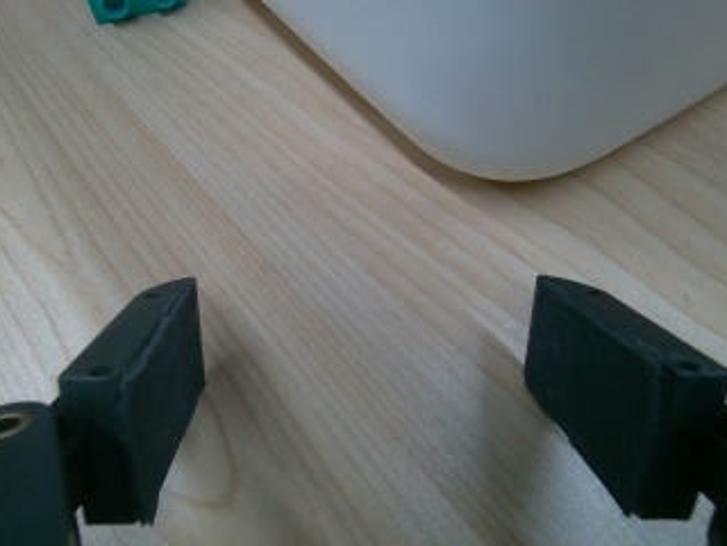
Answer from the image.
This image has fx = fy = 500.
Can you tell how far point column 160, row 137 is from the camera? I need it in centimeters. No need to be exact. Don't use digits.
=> Fourteen centimetres.
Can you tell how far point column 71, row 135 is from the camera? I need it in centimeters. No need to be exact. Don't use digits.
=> Thirteen centimetres.
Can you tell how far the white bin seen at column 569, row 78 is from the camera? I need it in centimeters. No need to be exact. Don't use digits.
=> Eleven centimetres.
